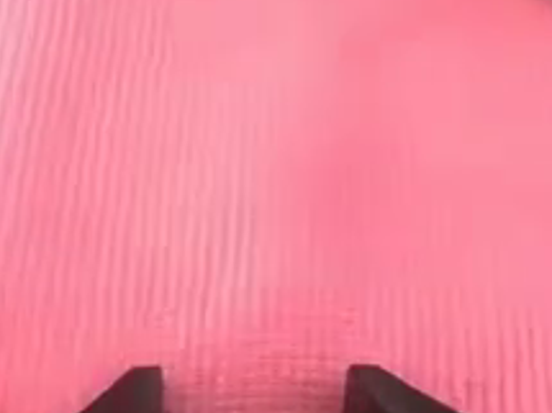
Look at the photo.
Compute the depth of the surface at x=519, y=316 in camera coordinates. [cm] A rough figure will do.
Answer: ~12 cm
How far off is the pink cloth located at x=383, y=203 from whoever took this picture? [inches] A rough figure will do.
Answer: ~5 in
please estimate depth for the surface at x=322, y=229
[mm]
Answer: ~124 mm
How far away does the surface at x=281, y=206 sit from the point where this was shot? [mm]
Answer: ~125 mm
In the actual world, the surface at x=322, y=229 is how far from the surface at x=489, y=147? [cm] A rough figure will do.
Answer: ~3 cm
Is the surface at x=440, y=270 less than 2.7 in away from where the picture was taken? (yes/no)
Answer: No
